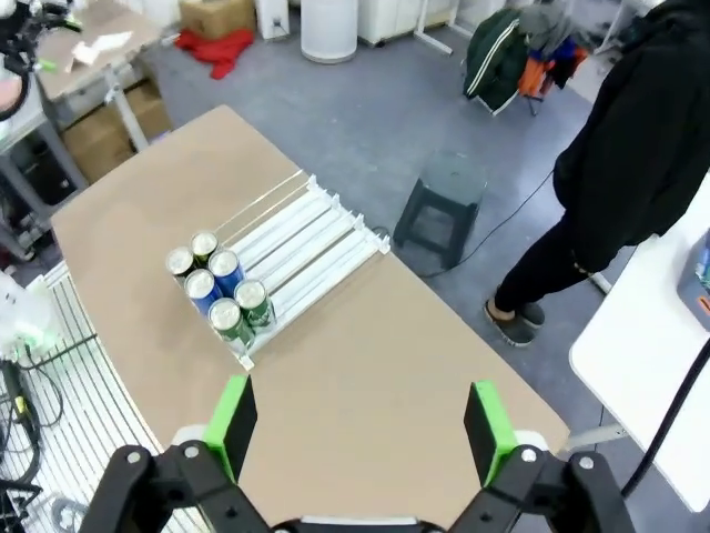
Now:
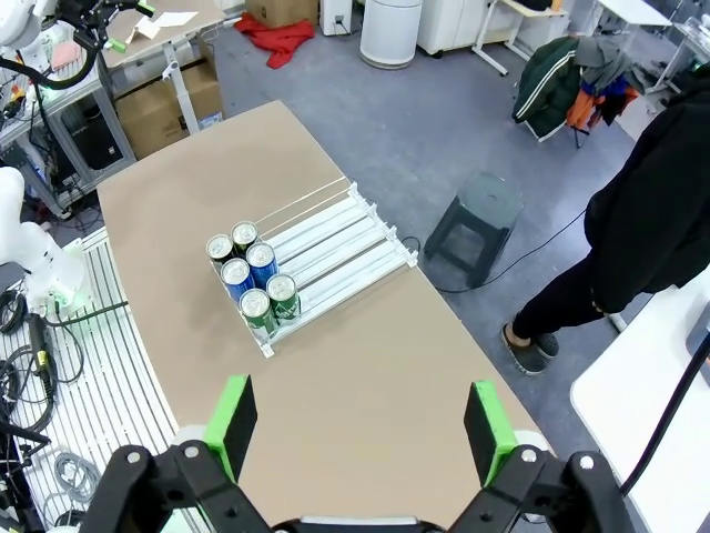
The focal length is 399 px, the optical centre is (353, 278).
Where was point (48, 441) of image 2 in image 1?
[40, 490]
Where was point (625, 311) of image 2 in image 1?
[609, 268]
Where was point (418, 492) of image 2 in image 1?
[429, 486]
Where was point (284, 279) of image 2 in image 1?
[252, 284]
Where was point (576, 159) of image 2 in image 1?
[533, 127]
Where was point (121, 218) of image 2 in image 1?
[79, 248]
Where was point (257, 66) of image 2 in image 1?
[201, 79]
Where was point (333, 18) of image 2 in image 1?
[271, 21]
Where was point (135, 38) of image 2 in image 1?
[75, 66]
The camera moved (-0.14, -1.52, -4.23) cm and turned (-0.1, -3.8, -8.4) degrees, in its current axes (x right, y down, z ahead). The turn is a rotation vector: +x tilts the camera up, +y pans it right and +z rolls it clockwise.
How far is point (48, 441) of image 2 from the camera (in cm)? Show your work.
Same point in image 1: (40, 490)
Lens distortion: too large to triangulate
Depth by eye ≈ 69.8 cm
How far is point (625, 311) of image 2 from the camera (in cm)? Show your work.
Same point in image 1: (609, 268)
Lens distortion: too large to triangulate
Depth by eye ≈ 181.6 cm
